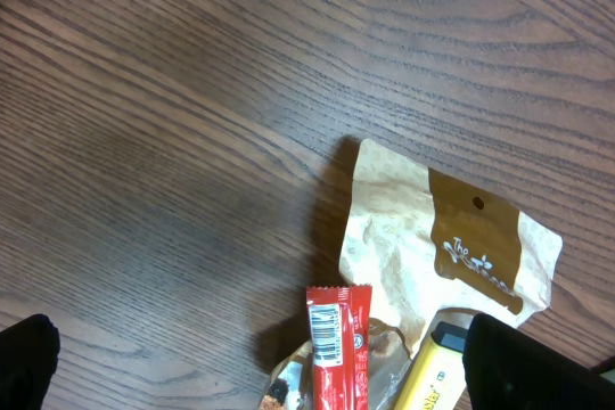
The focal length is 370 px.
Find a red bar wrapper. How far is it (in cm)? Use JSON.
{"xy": [338, 305], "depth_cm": 18.9}
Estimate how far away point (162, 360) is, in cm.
24.3
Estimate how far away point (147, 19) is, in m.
0.20
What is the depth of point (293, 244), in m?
0.23
